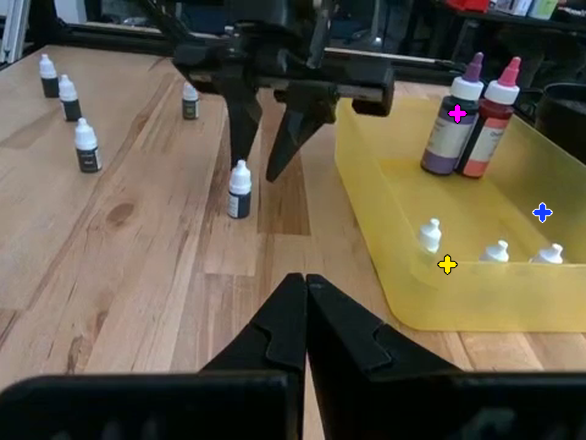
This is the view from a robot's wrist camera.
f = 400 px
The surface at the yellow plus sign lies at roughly 225 mm from the camera.
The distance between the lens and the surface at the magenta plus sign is 404 mm.
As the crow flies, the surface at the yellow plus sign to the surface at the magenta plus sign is 235 mm.
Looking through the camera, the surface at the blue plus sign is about 379 mm away.
